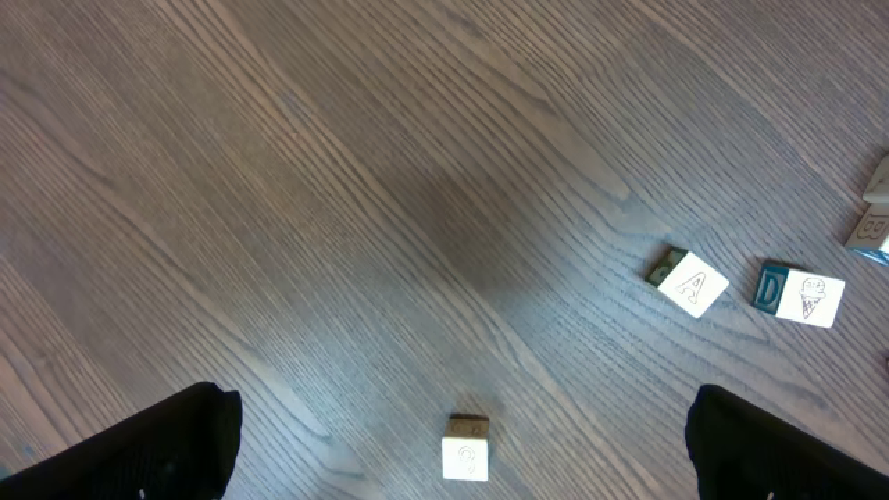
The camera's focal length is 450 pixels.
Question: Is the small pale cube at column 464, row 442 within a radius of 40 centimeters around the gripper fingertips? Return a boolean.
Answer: true

